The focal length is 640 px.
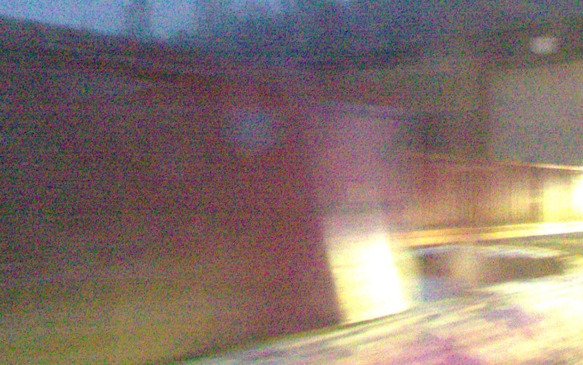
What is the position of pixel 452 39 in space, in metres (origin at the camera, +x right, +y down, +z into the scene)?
(5.21, -4.45, 20.74)

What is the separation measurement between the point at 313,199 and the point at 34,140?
2.16 m

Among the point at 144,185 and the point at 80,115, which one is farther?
the point at 144,185

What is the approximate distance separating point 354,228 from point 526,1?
2049 mm

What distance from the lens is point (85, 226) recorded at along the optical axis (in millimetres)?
3744

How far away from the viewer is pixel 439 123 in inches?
833

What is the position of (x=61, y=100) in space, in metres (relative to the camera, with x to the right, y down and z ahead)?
(-1.33, -0.46, 3.67)

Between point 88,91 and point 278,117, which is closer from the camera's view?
point 88,91

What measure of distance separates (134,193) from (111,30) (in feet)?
3.15

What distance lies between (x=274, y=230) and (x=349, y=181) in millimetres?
846

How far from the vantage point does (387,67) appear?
74.5 feet

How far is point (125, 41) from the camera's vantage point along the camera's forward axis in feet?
12.7

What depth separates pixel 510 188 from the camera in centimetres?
1281

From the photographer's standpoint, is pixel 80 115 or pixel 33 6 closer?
pixel 33 6

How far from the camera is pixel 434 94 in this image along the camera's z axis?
70.0ft

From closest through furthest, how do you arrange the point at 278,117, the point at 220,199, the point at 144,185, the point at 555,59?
1. the point at 144,185
2. the point at 220,199
3. the point at 278,117
4. the point at 555,59

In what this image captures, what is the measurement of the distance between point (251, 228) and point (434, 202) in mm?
6830

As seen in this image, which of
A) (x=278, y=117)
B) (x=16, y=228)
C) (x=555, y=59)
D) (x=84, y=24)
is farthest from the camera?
(x=555, y=59)

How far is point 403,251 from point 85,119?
258 inches

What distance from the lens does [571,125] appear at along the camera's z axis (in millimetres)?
18518

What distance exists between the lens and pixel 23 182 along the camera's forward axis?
351 cm

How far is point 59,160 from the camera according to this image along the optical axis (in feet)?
12.0

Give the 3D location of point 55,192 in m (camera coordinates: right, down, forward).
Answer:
(-1.34, 0.05, 3.64)
